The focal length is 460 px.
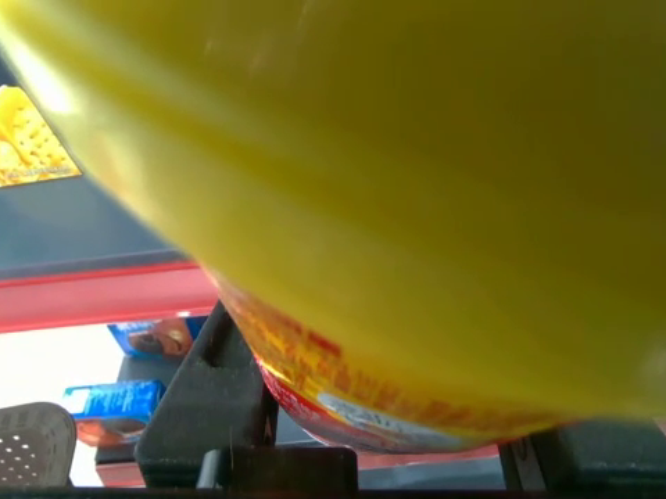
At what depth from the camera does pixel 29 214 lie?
315 millimetres

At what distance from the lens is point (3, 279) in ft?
0.933

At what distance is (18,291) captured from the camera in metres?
0.285

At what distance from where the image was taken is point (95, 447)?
0.567 metres

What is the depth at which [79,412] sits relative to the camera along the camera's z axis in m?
0.515

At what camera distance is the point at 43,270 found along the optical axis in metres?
0.285

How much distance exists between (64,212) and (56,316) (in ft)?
0.234

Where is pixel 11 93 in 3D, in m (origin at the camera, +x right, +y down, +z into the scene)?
(-0.200, -0.097, 0.285)

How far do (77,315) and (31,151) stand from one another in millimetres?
119

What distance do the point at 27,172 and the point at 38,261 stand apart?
7.9 cm

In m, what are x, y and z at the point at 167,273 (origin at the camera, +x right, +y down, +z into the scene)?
(-0.103, 0.015, 0.284)

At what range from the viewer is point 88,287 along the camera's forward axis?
0.285 meters

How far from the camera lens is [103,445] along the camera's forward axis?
1.840ft

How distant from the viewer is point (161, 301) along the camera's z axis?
293 millimetres

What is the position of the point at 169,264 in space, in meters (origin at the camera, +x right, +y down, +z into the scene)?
(-0.101, 0.009, 0.282)
